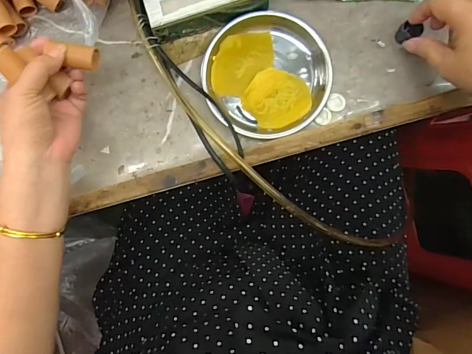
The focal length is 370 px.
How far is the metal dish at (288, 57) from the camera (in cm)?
38.7
